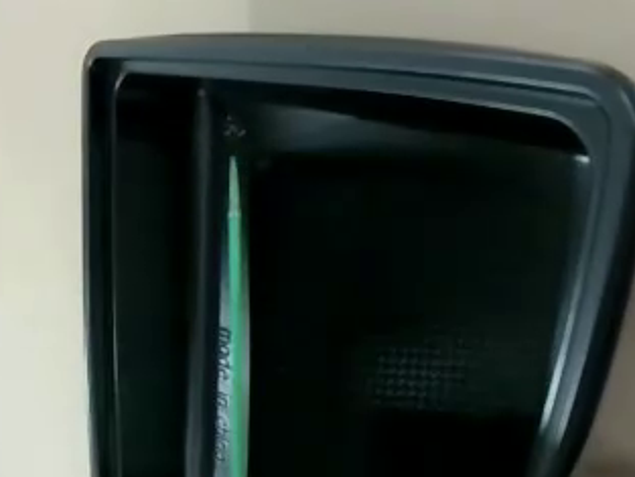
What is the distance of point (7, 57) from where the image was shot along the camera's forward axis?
351 mm

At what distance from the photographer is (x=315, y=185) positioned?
16.3 centimetres

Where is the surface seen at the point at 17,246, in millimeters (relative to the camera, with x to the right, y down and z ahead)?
(-162, 2, 373)

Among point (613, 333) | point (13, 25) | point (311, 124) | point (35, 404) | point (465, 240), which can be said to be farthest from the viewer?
point (35, 404)

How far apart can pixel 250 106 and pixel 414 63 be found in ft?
0.25

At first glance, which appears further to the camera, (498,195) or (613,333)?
(498,195)

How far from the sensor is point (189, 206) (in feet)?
0.64

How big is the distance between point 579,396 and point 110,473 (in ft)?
0.49

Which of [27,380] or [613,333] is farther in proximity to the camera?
[27,380]

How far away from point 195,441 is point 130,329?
4.1 cm

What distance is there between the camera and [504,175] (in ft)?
0.42

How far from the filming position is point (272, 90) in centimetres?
16.1

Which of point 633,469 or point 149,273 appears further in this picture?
point 149,273

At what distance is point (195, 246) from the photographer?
198mm

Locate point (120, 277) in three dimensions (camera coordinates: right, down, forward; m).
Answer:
(-0.052, 0.010, 0.188)

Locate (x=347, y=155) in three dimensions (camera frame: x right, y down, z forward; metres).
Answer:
(0.007, -0.018, 0.154)

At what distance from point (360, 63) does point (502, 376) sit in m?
0.06

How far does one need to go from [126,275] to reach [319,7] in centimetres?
8.6

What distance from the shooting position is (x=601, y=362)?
0.302ft

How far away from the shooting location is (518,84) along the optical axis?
0.10 metres

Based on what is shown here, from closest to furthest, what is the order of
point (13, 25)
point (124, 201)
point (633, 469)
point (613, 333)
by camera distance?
point (613, 333) < point (633, 469) < point (124, 201) < point (13, 25)

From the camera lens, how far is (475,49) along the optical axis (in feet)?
0.32

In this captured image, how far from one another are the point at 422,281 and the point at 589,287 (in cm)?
5.6
